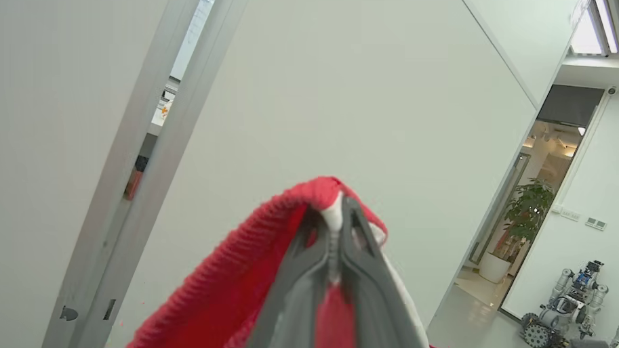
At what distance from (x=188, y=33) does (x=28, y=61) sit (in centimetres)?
17.0

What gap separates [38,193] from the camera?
0.38 meters

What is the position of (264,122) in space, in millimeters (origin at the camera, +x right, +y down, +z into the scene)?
(-68, -79, 512)

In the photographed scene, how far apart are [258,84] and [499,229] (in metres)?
4.68

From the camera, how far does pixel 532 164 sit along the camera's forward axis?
13.489ft

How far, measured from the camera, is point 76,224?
40.9 cm

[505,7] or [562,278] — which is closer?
[505,7]

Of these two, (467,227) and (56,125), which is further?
(467,227)

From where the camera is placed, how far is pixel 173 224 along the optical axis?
0.48 m

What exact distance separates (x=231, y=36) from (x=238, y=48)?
0.057ft

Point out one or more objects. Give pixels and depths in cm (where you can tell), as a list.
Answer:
- red ribbed garment (209, 323)
- potted plant (528, 208): 398.5 cm

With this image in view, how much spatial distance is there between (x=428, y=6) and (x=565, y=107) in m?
4.11

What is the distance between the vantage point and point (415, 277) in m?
0.91

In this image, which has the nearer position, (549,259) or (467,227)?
(467,227)

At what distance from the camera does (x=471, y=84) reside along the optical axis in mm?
780

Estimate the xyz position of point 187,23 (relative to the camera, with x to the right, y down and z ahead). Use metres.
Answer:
(-0.149, -0.186, 0.416)

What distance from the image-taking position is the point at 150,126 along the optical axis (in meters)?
0.43

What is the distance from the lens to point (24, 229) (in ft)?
1.25
